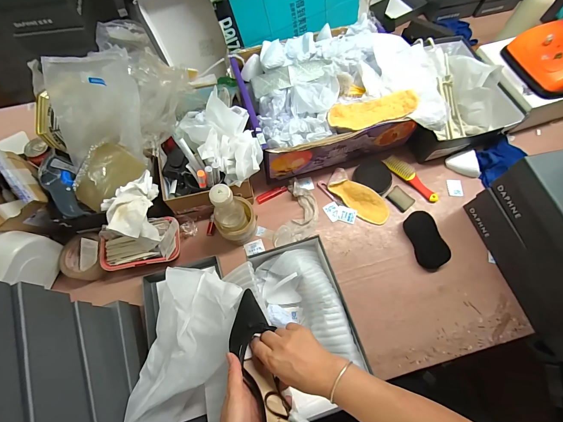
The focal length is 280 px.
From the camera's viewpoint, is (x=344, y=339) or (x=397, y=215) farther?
(x=397, y=215)

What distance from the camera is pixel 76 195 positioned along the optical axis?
0.591 meters

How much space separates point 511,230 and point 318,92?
0.494 metres

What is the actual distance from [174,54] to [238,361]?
2.299 feet

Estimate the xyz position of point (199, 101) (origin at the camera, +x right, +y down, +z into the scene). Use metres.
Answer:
(-0.207, -0.275, 0.704)

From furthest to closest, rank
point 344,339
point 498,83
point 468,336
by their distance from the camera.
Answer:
point 498,83
point 468,336
point 344,339

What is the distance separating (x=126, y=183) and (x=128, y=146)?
78 mm

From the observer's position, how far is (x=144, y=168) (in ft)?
1.933

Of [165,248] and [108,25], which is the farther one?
[108,25]

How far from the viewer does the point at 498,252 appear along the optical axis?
0.634 m

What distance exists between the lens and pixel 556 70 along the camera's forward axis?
657mm

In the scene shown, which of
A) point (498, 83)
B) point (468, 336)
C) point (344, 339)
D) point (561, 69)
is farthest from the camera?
point (498, 83)

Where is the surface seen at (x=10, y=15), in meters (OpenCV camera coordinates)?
(-0.603, -0.435, 0.619)

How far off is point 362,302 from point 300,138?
1.262ft

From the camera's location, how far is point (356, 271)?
2.114ft

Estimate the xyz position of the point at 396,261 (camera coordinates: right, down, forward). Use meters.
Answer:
(0.263, 0.117, 0.650)

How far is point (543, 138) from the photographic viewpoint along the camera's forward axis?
2.558 ft

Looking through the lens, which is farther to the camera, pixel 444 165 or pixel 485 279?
pixel 444 165

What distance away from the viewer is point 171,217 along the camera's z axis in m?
0.622

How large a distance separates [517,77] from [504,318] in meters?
0.578

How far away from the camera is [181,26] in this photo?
2.170 feet

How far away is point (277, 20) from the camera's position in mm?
670

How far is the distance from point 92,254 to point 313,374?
53.6 centimetres
